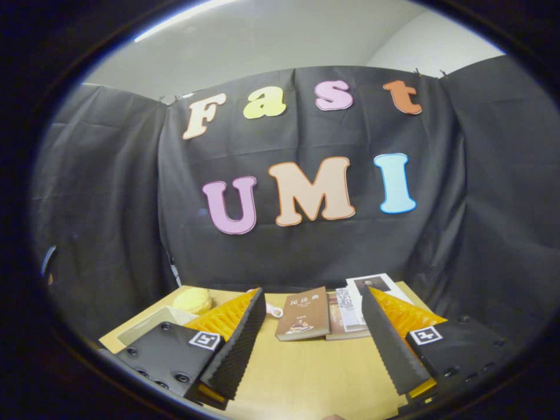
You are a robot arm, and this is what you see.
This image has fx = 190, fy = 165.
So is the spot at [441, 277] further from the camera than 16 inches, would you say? Yes.
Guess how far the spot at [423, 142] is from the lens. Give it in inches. Roughly 28.9 inches.
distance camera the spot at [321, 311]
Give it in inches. Its depth is about 20.5 inches.
